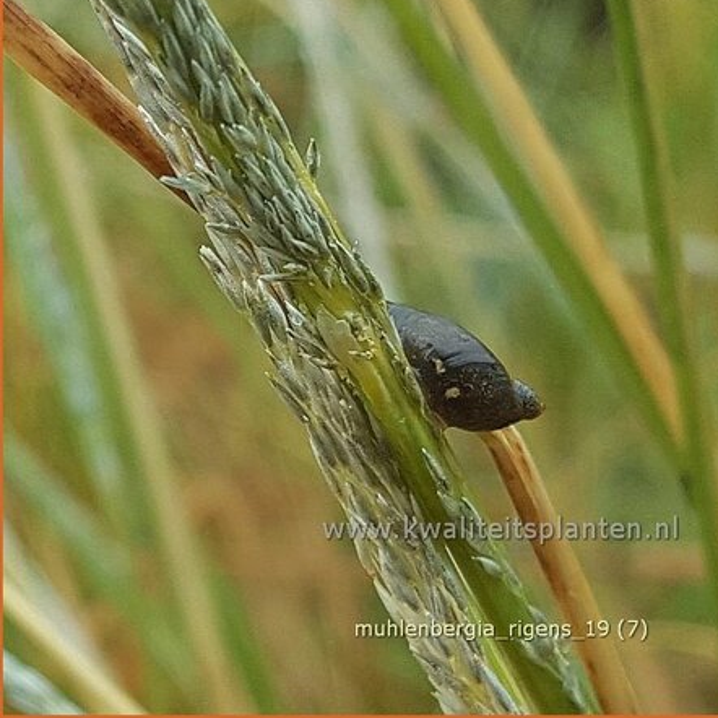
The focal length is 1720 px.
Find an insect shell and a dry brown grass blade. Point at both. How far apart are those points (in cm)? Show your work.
Insect shell: at (462, 374), depth ≈ 9.1 cm
Dry brown grass blade: at (561, 570), depth ≈ 10.3 cm
Difference in the image plane ≈ 1.3 cm
Depth difference = 10.3 − 9.1 = 1.2 cm
Straight-line distance = √(difference in the image plane² + depth difference²) = √(1.3² + 1.2²) = 1.8 cm
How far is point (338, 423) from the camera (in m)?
0.087
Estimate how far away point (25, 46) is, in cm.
8.7
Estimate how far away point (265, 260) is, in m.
0.084
